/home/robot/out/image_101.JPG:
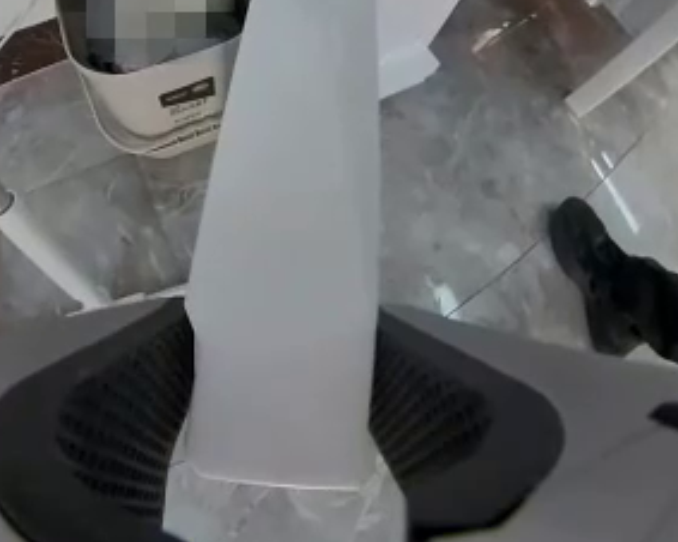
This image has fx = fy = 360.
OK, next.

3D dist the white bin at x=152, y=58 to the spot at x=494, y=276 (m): 0.54
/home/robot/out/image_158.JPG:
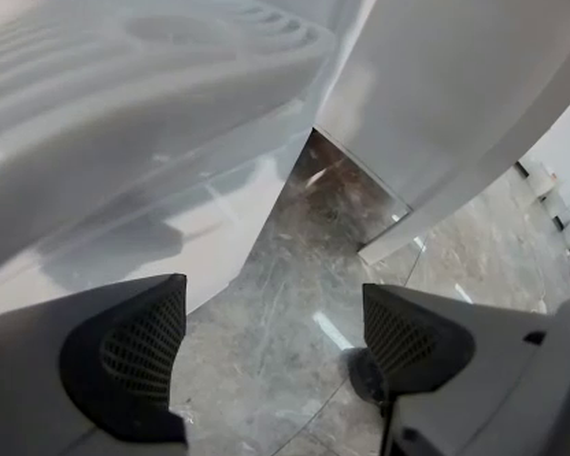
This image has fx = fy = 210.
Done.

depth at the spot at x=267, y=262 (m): 0.49
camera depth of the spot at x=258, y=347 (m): 0.40
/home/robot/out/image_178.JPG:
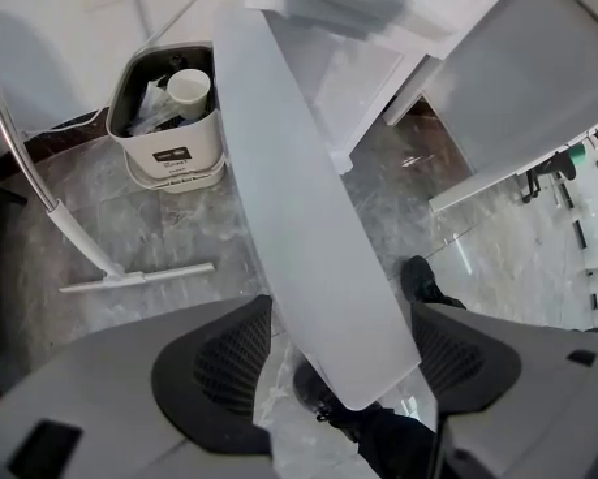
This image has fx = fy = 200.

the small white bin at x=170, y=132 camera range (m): 0.25
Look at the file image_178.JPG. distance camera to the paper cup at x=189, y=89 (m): 0.27
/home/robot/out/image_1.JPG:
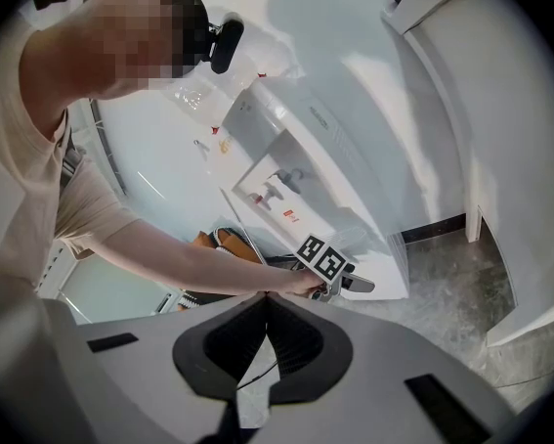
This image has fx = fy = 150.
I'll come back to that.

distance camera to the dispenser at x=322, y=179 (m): 0.30
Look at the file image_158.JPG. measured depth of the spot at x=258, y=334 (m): 0.41
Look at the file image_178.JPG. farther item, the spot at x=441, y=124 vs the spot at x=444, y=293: spot at x=441, y=124
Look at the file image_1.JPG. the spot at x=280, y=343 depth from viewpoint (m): 0.09
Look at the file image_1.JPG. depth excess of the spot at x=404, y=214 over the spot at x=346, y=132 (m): 0.11
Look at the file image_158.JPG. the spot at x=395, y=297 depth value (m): 0.07
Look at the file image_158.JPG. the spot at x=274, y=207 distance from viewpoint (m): 0.57
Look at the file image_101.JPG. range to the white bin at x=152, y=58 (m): 0.26
